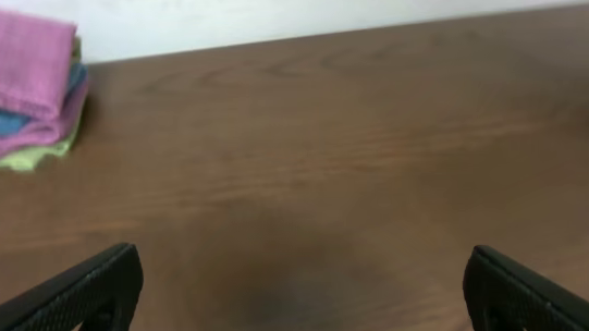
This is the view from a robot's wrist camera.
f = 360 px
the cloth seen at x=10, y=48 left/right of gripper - Left.
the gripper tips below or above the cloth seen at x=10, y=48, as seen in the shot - Below.
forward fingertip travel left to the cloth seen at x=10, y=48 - 0.315 m.
